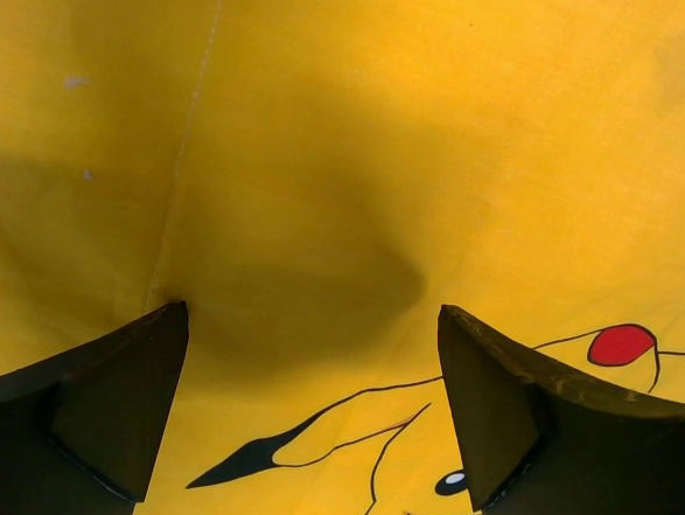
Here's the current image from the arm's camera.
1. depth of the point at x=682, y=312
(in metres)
0.215 metres.
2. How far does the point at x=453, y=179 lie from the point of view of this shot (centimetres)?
It's roughly 14.2 centimetres from the lens.
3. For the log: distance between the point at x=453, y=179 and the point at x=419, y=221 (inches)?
I'd say 0.7 inches.
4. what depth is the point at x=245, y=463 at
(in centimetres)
Its depth is about 20.0 centimetres.
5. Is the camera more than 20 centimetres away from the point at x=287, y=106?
no
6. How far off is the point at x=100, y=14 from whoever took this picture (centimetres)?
9.6 centimetres or so.
